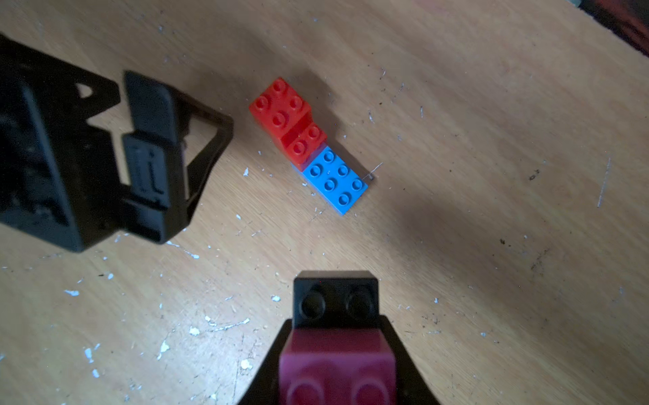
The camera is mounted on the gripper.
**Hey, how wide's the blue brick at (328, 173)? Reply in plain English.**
In reality, the blue brick at (328, 173) is 3.1 centimeters wide.

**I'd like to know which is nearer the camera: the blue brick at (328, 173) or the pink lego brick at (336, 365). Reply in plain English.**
Out of the blue brick at (328, 173) and the pink lego brick at (336, 365), closest to the camera is the pink lego brick.

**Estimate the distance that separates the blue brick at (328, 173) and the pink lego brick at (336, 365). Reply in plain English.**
The segment joining the blue brick at (328, 173) and the pink lego brick at (336, 365) has a length of 13.8 centimeters.

